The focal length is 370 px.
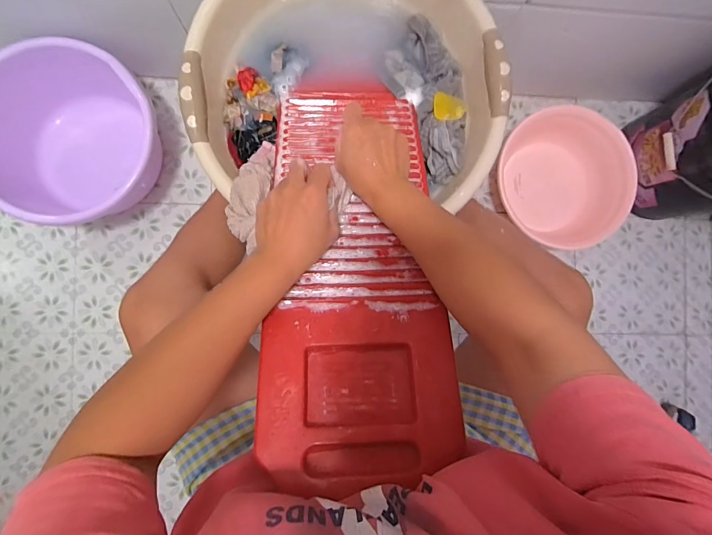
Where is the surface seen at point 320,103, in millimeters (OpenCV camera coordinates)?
(-52, -239, 539)

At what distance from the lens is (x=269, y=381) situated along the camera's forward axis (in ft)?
1.18

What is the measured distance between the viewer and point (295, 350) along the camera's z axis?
374mm

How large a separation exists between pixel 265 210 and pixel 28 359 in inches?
33.73

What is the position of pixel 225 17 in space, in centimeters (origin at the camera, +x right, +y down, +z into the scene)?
(-17.1, -32.8, 48.8)

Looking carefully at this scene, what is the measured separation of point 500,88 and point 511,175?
1.609 feet

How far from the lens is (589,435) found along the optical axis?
235mm

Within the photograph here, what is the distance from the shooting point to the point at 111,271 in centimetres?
86.6

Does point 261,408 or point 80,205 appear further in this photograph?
point 80,205

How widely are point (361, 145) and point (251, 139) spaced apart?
20.1 centimetres

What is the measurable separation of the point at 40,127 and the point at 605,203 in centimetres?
129.6

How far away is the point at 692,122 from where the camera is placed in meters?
0.74

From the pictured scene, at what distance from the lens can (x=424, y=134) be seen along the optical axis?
1.761 ft

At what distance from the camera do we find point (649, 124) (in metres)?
0.86

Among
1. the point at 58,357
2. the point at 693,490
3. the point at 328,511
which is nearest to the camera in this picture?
the point at 693,490

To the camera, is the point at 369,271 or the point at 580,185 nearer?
the point at 369,271

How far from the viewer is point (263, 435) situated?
1.123ft

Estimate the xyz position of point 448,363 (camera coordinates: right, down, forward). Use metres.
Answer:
(0.093, 0.096, 0.373)

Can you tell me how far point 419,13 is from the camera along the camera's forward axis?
55.5cm

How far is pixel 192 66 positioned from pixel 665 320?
3.936 feet

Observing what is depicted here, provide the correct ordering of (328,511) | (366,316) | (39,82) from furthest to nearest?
(39,82)
(366,316)
(328,511)

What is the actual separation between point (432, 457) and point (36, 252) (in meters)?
0.99

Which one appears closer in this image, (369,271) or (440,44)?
(369,271)
